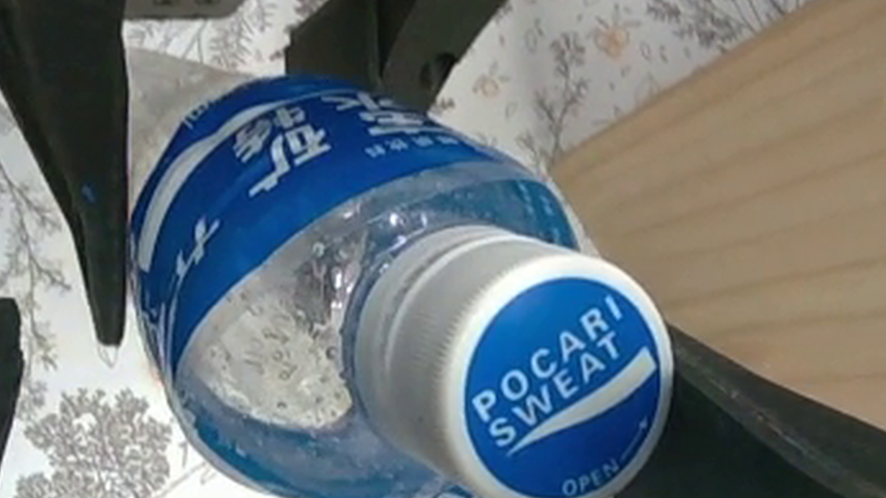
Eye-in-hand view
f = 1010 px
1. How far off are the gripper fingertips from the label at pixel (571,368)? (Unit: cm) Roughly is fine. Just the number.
5
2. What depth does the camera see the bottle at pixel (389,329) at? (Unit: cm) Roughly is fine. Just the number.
12
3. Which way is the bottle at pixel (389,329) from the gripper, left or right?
right
